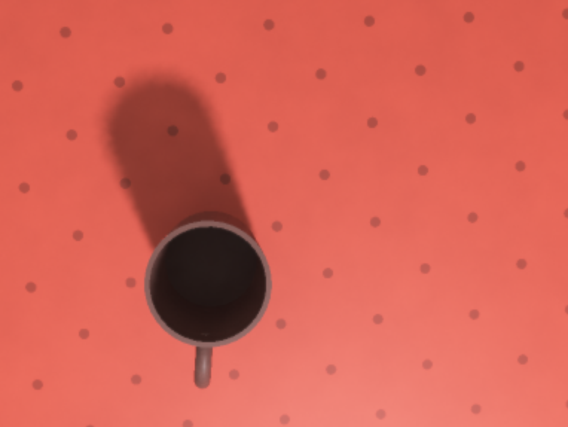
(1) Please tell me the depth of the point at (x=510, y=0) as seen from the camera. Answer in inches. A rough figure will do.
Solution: Roughly 20 in.
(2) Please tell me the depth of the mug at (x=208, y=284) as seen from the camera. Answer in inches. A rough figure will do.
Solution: Roughly 19 in.
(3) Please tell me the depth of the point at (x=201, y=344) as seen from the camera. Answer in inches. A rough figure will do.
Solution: Roughly 15 in.
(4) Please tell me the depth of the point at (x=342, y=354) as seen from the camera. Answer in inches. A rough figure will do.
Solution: Roughly 20 in.
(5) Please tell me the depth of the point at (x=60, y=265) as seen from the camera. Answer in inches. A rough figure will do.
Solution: Roughly 19 in.
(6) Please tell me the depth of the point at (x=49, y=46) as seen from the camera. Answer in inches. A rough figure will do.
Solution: Roughly 19 in.
